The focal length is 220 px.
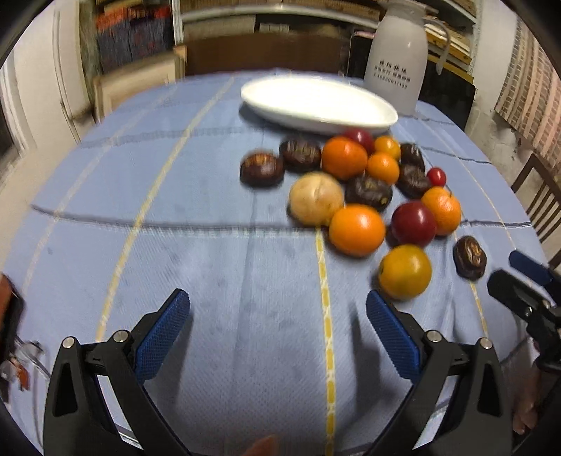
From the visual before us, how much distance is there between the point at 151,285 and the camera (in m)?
0.13

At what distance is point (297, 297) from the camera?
0.14 meters

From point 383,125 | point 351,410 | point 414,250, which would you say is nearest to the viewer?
point 351,410

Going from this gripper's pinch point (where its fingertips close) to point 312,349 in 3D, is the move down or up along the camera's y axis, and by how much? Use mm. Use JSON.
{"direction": "down", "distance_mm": 36}

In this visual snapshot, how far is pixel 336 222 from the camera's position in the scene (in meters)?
0.14

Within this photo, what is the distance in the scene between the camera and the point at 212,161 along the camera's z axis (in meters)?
0.22

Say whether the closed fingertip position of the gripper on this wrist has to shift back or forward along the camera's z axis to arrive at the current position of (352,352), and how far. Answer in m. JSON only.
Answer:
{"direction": "back", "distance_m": 0.019}

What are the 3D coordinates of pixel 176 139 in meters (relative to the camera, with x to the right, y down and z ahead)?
(-0.139, -0.127, 0.257)

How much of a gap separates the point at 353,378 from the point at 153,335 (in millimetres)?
110

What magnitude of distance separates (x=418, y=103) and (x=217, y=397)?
75.4cm

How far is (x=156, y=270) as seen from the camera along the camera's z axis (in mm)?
141

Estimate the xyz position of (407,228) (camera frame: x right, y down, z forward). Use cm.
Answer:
(9.8, -0.2, 14.1)

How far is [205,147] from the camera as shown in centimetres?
24.0

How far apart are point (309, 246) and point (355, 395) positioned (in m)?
0.11

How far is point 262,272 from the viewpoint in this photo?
145 mm

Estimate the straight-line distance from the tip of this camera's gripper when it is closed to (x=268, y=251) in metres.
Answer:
0.03

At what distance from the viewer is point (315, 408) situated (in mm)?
90

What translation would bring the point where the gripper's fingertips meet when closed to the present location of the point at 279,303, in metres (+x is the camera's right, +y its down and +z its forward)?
(0.002, 0.011, 0.001)

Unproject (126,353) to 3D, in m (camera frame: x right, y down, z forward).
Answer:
(-0.056, 0.046, 0.056)

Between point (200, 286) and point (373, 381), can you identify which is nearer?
point (373, 381)

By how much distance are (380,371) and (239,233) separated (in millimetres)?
142

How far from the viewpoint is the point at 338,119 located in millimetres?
296

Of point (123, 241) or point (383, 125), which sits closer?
point (123, 241)

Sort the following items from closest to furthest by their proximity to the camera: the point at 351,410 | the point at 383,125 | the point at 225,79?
the point at 351,410 → the point at 383,125 → the point at 225,79

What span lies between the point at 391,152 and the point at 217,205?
197mm

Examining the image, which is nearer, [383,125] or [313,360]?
[313,360]

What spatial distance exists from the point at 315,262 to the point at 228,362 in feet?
0.29
